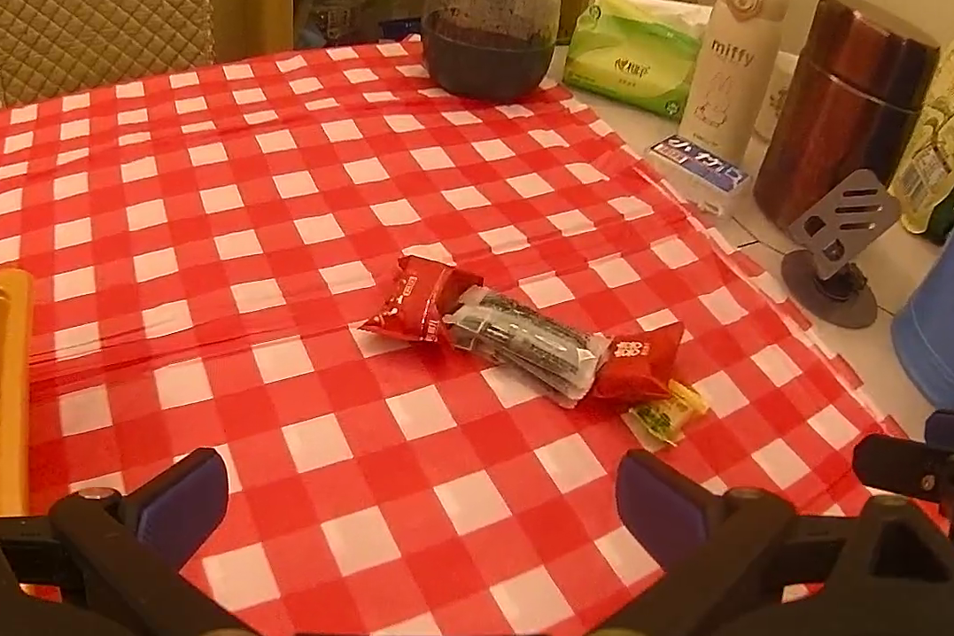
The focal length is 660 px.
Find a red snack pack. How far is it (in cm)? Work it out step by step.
Location: (428, 290)
Edge pixels: (400, 339), (443, 263)
Span in pixels = √((443 − 400)² + (339 − 263)²) = 87 px
Real span ≈ 4.9 cm
Distance = focal length × real span ÷ span in pixels = 660 × 4.9 ÷ 87 = 37.2 cm
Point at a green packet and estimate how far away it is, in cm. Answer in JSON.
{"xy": [634, 50], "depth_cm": 60.7}
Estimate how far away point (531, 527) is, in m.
0.285
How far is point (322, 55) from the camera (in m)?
0.646
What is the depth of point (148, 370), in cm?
33.1
